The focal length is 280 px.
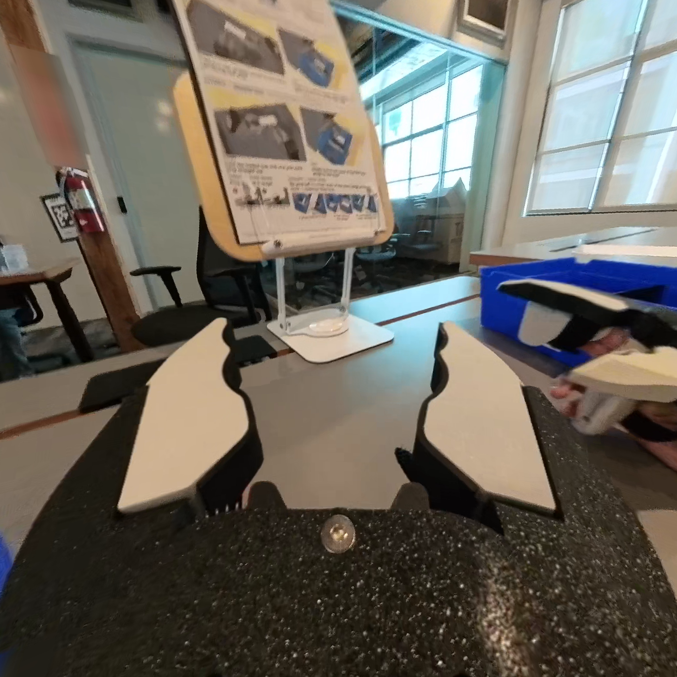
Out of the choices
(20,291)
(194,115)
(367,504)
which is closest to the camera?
(367,504)

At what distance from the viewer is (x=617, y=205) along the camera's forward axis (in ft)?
10.108

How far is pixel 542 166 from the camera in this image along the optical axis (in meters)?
3.549

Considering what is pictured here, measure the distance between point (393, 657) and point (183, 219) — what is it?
3.950 meters

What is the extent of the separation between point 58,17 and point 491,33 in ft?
13.088

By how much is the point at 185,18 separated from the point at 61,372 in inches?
20.33

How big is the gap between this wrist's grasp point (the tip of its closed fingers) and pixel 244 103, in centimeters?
40.8

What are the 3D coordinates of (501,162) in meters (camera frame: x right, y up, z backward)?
(2.055, 2.225, -3.588)

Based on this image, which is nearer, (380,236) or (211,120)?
(211,120)

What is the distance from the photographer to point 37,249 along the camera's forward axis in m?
2.712

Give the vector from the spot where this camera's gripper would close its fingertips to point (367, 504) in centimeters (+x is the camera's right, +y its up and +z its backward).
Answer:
(2.3, -13.4, -7.0)

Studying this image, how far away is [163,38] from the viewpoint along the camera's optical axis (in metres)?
2.683

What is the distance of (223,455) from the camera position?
0.213 ft

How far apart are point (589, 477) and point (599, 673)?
35 mm

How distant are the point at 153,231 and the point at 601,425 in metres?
3.907

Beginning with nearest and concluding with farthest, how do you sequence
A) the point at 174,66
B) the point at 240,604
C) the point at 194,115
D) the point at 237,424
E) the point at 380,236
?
the point at 240,604 < the point at 237,424 < the point at 194,115 < the point at 380,236 < the point at 174,66

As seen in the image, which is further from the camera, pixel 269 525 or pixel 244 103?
pixel 244 103

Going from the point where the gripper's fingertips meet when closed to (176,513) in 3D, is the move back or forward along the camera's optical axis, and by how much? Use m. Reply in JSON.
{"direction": "back", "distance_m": 0.088}

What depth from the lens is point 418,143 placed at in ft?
15.562

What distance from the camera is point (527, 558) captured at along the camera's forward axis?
4.6 cm

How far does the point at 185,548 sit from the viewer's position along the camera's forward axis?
0.047 meters

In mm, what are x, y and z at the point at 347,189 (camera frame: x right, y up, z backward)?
(15, 253, -481)

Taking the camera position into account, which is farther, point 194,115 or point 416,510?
point 194,115

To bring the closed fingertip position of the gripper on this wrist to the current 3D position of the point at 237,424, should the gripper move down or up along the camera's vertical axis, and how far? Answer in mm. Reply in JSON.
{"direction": "down", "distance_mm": 32}

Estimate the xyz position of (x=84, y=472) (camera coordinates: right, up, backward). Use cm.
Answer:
(-5.5, -2.9, -6.2)

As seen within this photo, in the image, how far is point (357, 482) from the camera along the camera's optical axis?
22.9 centimetres

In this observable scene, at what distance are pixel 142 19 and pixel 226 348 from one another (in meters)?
4.177
